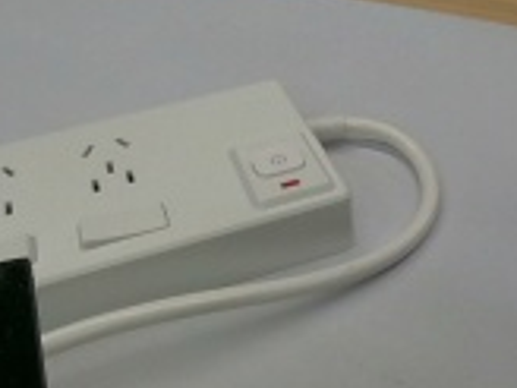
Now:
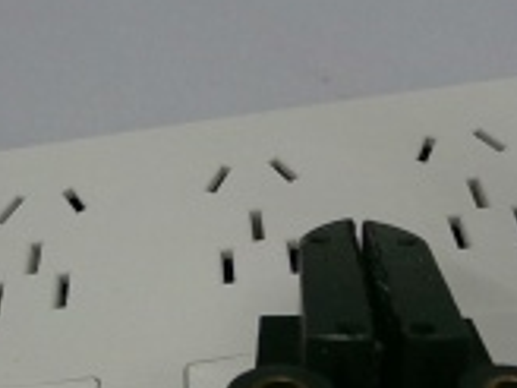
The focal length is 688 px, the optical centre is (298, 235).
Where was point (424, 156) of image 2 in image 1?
[86, 154]
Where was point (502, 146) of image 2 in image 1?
[128, 144]
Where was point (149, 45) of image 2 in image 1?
out of view
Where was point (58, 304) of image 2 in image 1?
out of view
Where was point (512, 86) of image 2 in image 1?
[142, 115]
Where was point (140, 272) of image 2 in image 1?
out of view
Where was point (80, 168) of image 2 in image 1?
out of view
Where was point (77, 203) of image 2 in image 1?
out of view
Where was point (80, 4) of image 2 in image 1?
out of view
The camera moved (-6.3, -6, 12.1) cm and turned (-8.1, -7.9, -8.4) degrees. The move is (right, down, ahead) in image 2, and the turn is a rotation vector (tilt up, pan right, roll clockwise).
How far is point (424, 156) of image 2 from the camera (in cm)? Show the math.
In image 1: (86, 154)
Lens distortion: small
With the camera's turn undone = (86, 154) rotated by (8.1, 7.9, 8.4) degrees = (202, 34)
Shift in x = 202 - 424 = -222 px
Pixels from centre = 202 - 298 = -96 px
Depth = (focal length * move right - pixels from centre * move ahead) / shift = (688 * (-6.3) - (-96) * 12.1) / (-222) = (-4334.4 - (-1161.6)) / (-222) = -3172.8 / (-222) = 14.3 cm
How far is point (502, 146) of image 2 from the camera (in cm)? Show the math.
In image 1: (128, 144)
Lens distortion: small
With the camera's turn undone = (128, 144) rotated by (8.1, 7.9, 8.4) degrees = (244, 29)
Shift in x = 244 - 502 = -258 px
Pixels from centre = 244 - 298 = -54 px
Depth = (focal length * move right - pixels from centre * move ahead) / shift = (688 * (-6.3) - (-54) * 12.1) / (-258) = (-4334.4 - (-653.4)) / (-258) = -3681 / (-258) = 14.3 cm
